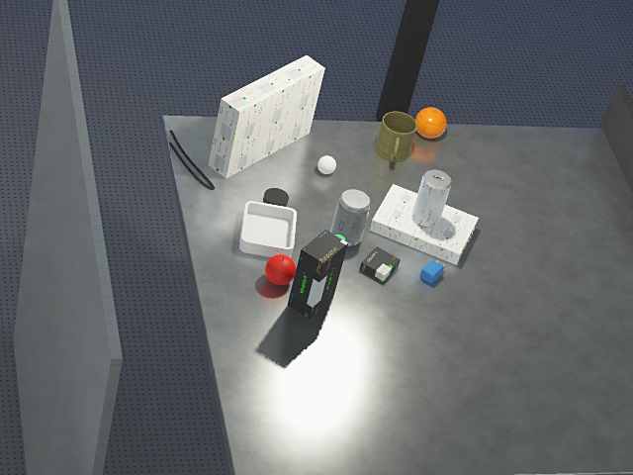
| measured depth of the box seen at (265,116) | 4.2 m |
| depth reading for the jar seen at (351,216) | 4.1 m |
| the spot at (333,260) depth value | 3.9 m |
| the tray seen at (267,230) camera distance | 4.1 m |
| depth reading for the spot at (275,55) | 5.9 m |
| nearer to lens (the spot at (440,191) / the spot at (9,281)) | The spot at (440,191) |
